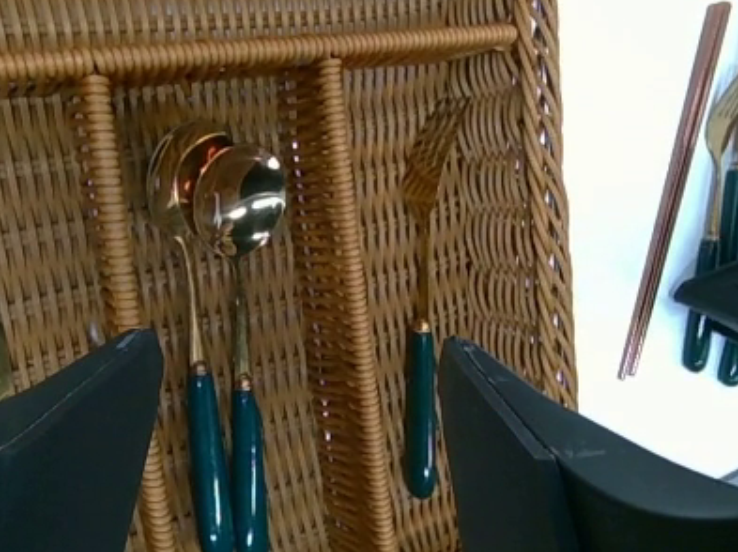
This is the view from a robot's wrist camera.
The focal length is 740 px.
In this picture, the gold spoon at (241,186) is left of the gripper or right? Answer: Left
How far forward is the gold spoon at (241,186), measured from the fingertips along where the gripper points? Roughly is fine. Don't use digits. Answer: Twelve centimetres
